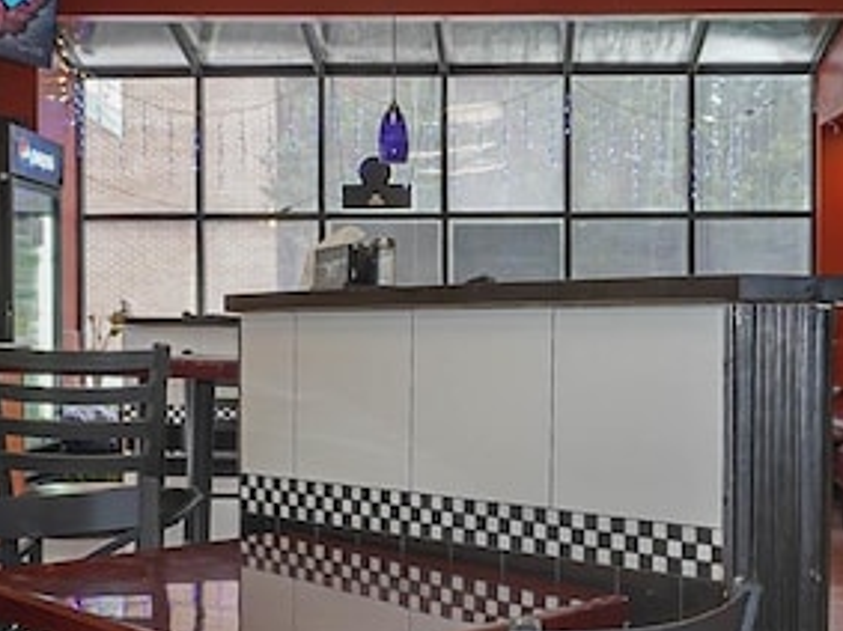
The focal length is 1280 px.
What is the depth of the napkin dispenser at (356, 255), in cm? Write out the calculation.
Edge pixels: (308, 261), (395, 260)
Real size ≈ 25.9 cm
Size in the image = √((395 − 308)² + (261 − 260)²) = 87 px
Depth = focal length × real size / size in the image = 1280 × 25.9 / 87 = 381.1 cm
